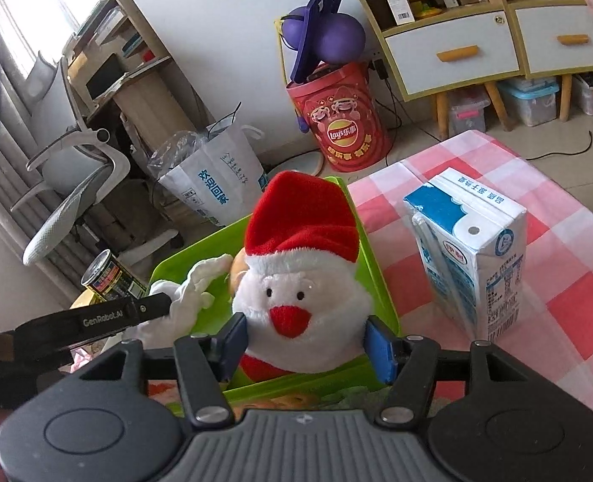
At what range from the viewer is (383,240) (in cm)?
30.8

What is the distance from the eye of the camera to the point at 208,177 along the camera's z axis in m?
1.050

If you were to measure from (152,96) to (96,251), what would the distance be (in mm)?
876

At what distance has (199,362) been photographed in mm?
80

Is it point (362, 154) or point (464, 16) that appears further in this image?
point (362, 154)

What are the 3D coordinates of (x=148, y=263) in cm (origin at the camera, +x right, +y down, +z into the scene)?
(-68.5, 9.9, 134.3)

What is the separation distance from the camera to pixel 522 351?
0.162 meters

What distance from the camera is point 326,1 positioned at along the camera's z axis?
705 millimetres

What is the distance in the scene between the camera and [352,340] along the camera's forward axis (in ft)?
0.409

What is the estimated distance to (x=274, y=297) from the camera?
128 millimetres

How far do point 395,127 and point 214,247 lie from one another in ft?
3.106

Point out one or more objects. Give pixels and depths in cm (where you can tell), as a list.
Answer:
- red checked tablecloth [576, 293]
- Santa plush [301, 293]: 12.7 cm

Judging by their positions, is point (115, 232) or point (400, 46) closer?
point (400, 46)

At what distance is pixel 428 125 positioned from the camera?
3.213 feet

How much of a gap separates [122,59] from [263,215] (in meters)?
1.643

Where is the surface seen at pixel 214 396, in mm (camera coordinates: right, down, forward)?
(-19, 35, 64)

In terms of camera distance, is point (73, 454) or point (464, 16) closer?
point (73, 454)

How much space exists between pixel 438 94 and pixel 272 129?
712mm
